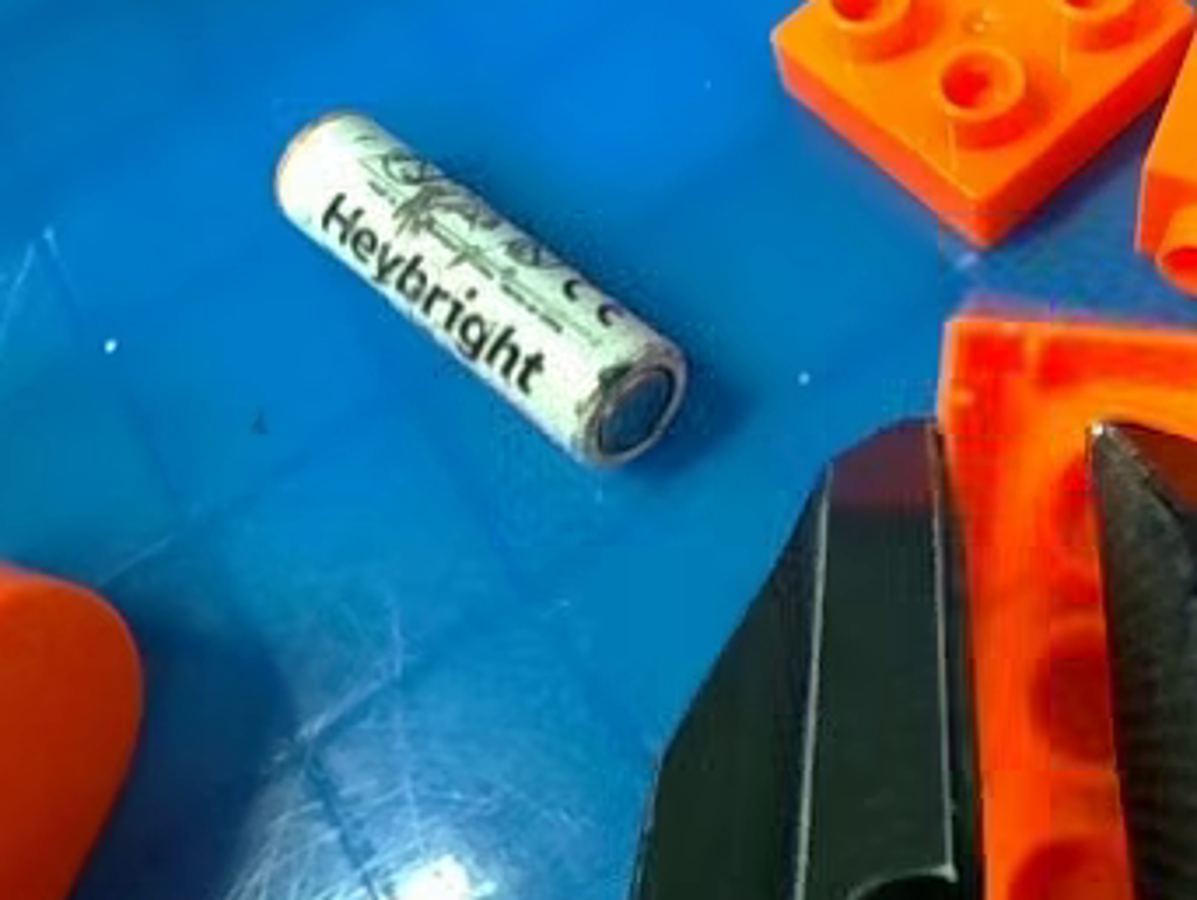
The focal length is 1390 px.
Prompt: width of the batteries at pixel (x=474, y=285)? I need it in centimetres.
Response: 1.4 cm

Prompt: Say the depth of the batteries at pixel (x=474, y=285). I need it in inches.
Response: 5.2 in

